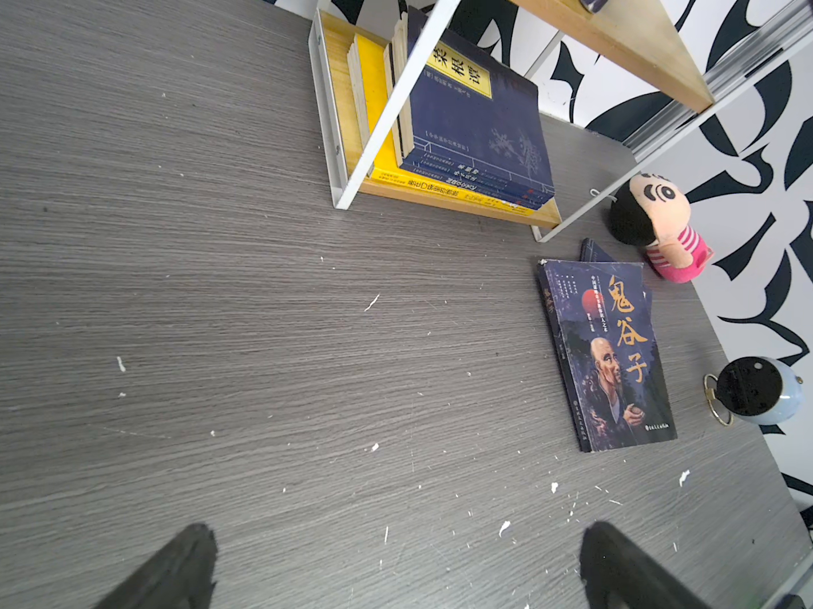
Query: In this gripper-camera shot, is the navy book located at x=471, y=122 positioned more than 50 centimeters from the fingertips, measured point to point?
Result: No.
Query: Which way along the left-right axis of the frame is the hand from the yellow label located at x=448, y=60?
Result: Left.
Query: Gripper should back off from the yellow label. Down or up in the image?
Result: Down.
